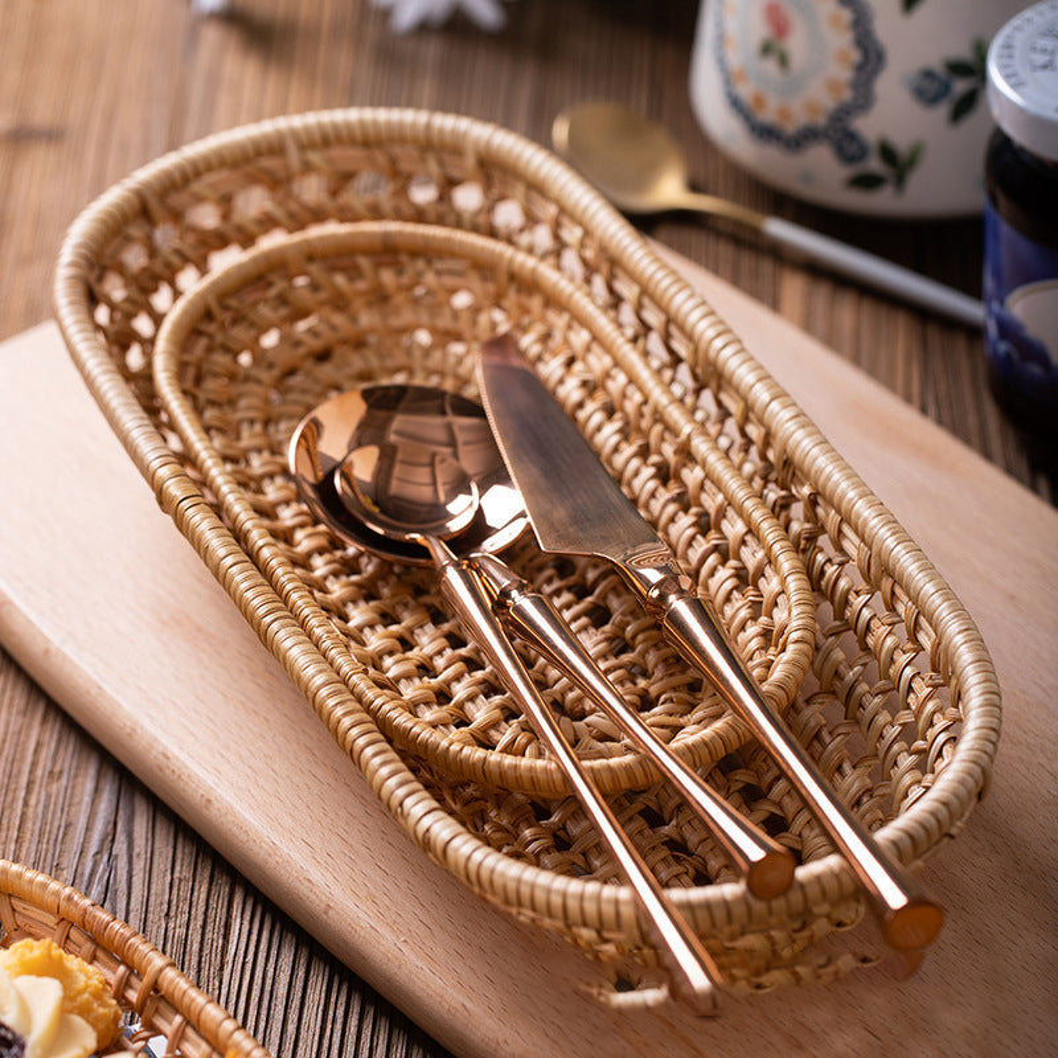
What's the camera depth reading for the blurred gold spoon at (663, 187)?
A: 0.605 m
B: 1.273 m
A

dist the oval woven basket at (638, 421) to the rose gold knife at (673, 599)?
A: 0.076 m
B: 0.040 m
A

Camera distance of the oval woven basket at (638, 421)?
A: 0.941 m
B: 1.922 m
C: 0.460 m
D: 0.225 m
C

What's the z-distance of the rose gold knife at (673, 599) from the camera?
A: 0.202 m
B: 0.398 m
B

